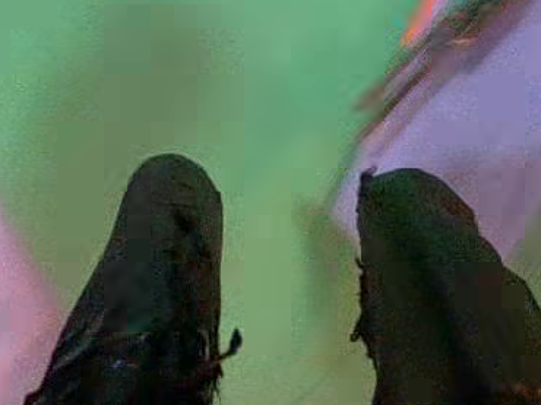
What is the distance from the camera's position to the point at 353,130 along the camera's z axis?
152mm

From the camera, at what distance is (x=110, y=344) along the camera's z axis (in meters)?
0.063

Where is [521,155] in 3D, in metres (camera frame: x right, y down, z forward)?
(0.053, -0.010, 0.126)

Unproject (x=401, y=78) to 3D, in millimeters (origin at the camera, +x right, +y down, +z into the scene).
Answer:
(31, -30, 139)

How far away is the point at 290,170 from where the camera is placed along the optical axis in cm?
16.9

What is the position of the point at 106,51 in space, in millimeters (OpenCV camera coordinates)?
(-60, -55, 209)

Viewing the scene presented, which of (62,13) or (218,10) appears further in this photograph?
(62,13)

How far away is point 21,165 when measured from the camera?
26.6cm

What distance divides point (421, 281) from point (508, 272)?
10 millimetres

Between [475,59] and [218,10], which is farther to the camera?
[218,10]

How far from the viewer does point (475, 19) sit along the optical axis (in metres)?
0.124

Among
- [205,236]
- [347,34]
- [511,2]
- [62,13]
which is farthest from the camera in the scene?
[62,13]

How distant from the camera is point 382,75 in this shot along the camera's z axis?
142 mm

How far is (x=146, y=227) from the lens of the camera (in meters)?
0.076

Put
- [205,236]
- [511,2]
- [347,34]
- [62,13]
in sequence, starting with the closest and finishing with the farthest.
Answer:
1. [205,236]
2. [511,2]
3. [347,34]
4. [62,13]

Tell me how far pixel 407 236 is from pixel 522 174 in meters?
0.059

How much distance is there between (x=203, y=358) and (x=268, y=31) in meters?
0.113

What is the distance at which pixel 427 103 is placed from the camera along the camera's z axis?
13.6 centimetres

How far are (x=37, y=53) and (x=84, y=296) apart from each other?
0.645 feet

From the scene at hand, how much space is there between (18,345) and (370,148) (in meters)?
0.240

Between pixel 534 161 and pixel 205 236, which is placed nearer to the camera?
pixel 205 236

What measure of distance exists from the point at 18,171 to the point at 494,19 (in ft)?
0.728

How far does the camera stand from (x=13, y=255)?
0.950 feet
